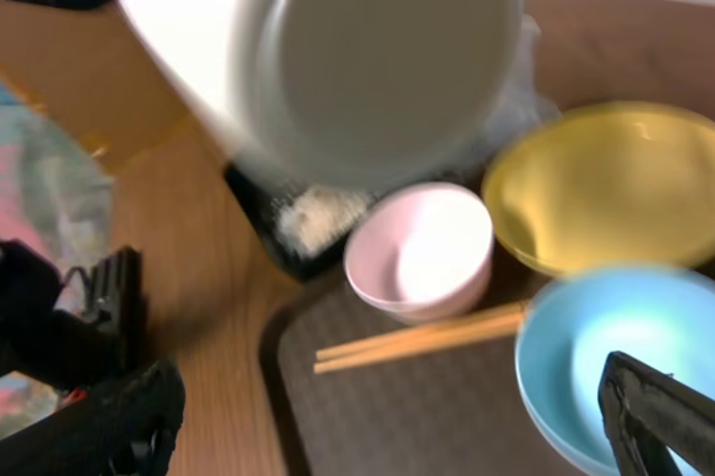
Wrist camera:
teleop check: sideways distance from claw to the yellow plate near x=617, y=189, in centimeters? 19.0 cm to the right, more or less.
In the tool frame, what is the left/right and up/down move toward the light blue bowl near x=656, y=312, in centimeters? Shift 15.5 cm to the right and 6.9 cm down.
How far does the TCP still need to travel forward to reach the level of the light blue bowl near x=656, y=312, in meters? Looks like 0.132 m.
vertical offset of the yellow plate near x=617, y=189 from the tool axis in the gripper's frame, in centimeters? The up/down move of the end effector in its own frame that lines it up with the yellow plate near x=617, y=189 is 3.9 cm down.
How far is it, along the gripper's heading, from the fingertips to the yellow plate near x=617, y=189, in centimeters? I'd say 26.2 cm.
